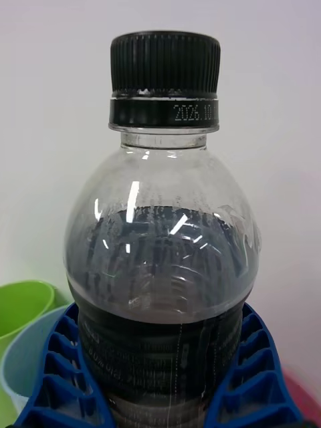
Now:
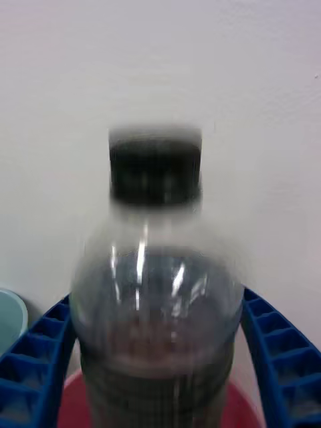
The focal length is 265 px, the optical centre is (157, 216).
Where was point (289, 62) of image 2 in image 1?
out of view
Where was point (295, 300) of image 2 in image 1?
out of view
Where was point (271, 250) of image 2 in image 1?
out of view
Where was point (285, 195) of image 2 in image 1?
out of view
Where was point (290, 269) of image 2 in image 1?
out of view
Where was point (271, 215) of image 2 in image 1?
out of view
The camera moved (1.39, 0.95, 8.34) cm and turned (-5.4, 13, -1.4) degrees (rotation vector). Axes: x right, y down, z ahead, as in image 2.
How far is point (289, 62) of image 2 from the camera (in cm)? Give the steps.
Match in image 1: out of view, so can't triangulate
Depth ≈ 16.2 cm
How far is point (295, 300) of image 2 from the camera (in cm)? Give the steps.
Match in image 1: out of view, so can't triangulate
Depth ≈ 22.2 cm
